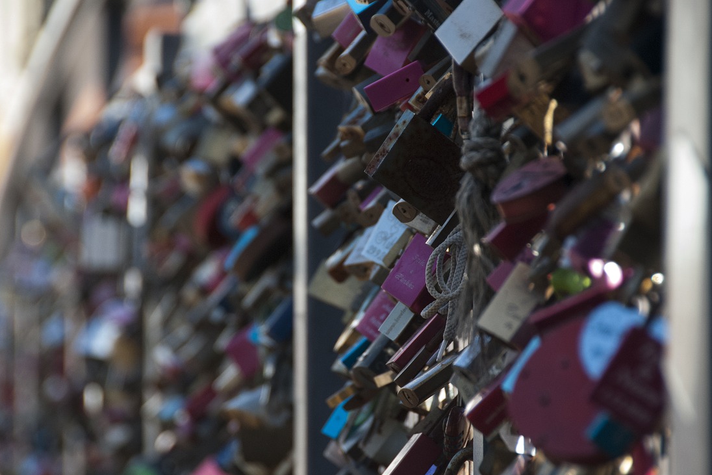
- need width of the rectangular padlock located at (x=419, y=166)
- around 57 mm
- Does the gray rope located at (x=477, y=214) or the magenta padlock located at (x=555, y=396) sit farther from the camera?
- the gray rope
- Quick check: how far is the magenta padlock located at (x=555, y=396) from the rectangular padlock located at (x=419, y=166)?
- around 277 mm
